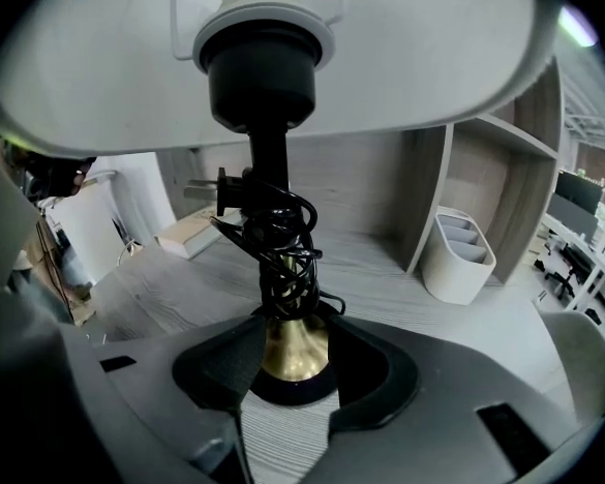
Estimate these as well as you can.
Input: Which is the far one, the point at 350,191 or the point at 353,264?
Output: The point at 350,191.
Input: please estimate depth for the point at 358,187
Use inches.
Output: 13.3 inches.
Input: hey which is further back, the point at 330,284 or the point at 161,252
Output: The point at 161,252.
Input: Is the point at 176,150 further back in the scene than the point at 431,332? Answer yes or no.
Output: Yes.
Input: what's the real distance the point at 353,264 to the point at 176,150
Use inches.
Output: 22.9 inches.
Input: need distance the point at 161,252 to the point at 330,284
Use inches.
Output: 17.9 inches.
